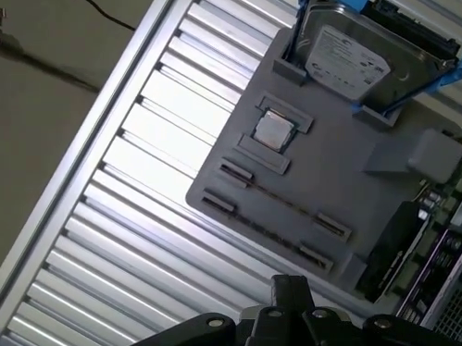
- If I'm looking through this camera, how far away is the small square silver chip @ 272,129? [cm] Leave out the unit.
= 36.0
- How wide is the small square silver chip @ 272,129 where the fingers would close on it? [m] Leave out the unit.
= 0.033
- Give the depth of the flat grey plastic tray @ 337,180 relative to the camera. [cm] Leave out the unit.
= 36.9
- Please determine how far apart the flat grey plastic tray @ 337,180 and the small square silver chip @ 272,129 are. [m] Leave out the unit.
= 0.083
